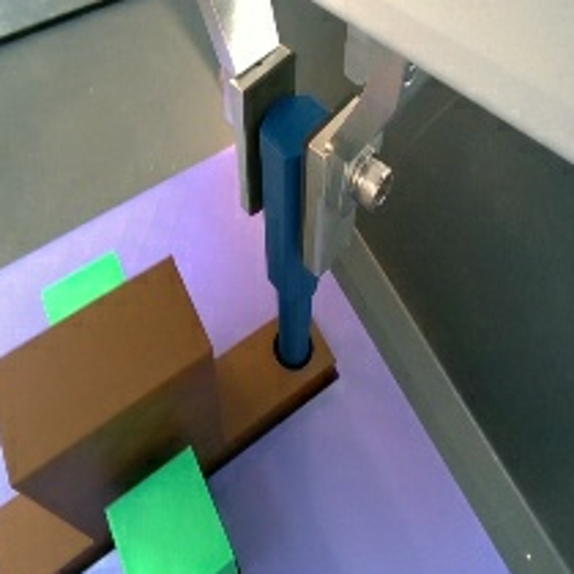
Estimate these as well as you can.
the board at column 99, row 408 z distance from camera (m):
0.12
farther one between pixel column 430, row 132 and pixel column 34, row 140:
pixel column 34, row 140
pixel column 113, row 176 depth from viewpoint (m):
0.32
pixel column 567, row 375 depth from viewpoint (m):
0.22
